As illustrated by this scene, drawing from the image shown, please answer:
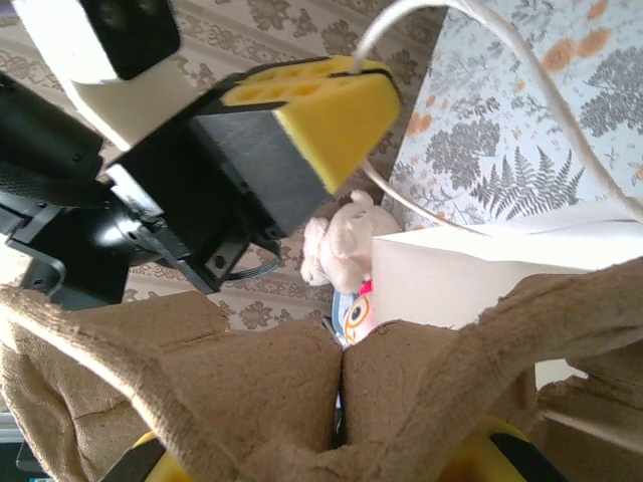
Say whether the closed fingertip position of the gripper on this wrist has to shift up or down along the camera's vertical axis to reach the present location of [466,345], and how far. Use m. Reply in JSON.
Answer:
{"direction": "up", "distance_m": 0.019}

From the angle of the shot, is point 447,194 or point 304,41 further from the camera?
point 304,41

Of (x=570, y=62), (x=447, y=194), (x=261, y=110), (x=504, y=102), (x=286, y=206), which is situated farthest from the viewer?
(x=447, y=194)

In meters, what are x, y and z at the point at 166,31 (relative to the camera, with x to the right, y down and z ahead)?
(-0.063, -0.084, 0.155)

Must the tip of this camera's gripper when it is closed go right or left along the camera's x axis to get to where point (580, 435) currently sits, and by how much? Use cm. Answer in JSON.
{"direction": "right", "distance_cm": 6.2}

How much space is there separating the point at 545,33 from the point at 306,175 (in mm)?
507

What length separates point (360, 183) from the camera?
80.4 cm

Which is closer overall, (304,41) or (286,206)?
(286,206)

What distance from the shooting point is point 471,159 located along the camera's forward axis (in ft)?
1.840

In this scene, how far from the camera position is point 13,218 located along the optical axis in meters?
0.204

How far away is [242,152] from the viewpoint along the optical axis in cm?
14.1

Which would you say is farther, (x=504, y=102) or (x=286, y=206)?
(x=504, y=102)

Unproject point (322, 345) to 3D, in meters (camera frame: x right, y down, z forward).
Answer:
(-0.001, 0.024, 0.088)

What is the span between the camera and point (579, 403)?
0.316 ft

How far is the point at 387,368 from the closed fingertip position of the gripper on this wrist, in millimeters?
23

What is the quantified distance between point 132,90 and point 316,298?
74.1 cm

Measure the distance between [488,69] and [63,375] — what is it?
0.623m

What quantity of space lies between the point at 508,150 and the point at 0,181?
20.20 inches

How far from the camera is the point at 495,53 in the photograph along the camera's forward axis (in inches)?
21.95

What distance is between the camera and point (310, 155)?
0.131 metres

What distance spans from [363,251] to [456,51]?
0.363 metres

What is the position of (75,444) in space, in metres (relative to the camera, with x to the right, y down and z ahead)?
(-0.069, 0.057, 0.108)

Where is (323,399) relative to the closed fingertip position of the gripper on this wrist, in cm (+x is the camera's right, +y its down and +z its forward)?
(-0.1, -0.4, -1.5)

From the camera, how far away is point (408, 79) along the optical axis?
772mm

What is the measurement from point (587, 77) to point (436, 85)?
280 mm

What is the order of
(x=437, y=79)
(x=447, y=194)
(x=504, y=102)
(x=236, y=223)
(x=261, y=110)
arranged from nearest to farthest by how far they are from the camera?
(x=261, y=110), (x=236, y=223), (x=504, y=102), (x=447, y=194), (x=437, y=79)

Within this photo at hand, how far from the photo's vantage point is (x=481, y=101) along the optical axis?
56.4cm
